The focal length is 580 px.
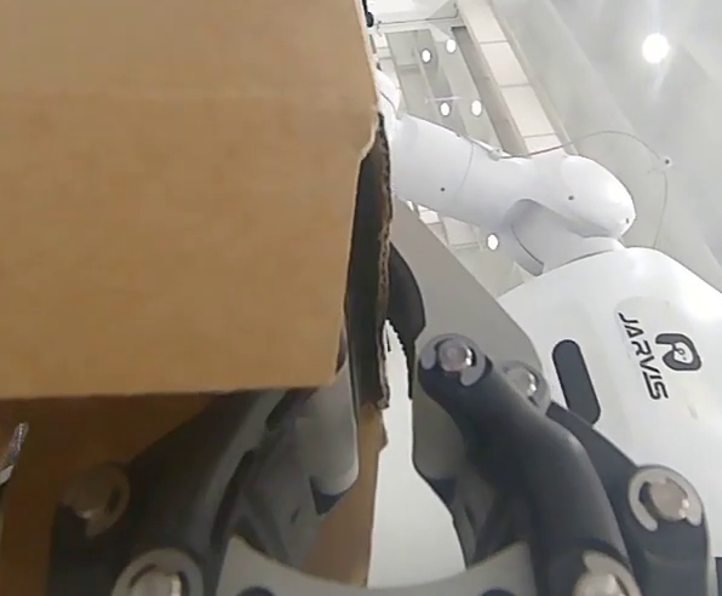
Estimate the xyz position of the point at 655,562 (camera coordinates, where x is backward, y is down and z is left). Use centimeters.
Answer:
(-6.9, 3.1, -3.4)

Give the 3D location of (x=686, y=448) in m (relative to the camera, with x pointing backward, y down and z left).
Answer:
(-0.405, 0.104, -0.224)

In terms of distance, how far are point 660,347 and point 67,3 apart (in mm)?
456

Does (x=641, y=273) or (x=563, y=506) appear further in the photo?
(x=641, y=273)

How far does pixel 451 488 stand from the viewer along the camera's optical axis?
0.304 ft

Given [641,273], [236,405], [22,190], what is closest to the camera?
[22,190]

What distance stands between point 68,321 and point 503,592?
5.4 centimetres

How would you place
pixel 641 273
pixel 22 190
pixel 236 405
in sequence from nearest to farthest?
1. pixel 22 190
2. pixel 236 405
3. pixel 641 273

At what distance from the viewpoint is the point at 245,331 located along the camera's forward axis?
6.5cm

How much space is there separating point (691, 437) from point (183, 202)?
43.8cm

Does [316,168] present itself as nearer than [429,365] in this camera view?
Yes

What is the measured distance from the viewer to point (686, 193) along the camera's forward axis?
4.844 metres

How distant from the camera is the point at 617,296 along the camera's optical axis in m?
0.473

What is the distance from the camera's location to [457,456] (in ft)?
0.294

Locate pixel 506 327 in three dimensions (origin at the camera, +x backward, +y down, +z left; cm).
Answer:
(-10.0, 0.5, -2.5)

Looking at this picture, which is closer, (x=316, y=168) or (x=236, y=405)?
(x=316, y=168)

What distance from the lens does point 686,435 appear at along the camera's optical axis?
40.7 centimetres

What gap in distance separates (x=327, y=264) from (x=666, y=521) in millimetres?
52

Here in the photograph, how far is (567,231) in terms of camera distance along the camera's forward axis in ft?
2.029

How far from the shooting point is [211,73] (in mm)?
66

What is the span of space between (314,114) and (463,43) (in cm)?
720.9

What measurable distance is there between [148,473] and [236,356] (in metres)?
0.026

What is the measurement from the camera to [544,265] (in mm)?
637
